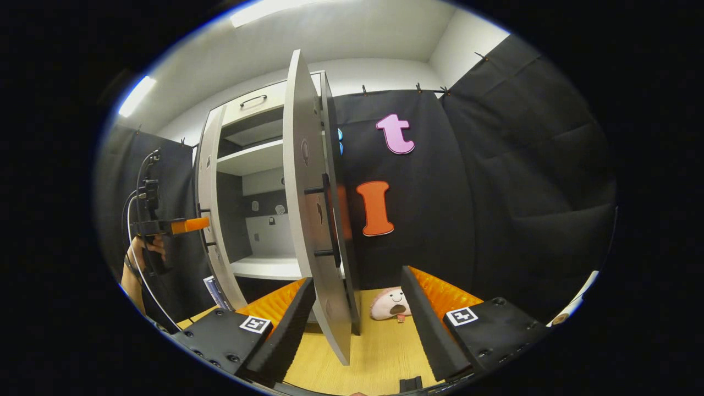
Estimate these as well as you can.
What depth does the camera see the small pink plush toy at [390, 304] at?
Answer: 51.6 centimetres
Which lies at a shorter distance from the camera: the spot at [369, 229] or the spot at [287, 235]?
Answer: the spot at [287, 235]
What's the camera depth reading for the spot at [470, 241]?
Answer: 63.8 centimetres
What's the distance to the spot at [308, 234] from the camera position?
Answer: 20.8 centimetres
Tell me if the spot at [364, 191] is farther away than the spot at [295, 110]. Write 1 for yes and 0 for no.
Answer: 1
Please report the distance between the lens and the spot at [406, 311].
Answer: 50.7 centimetres
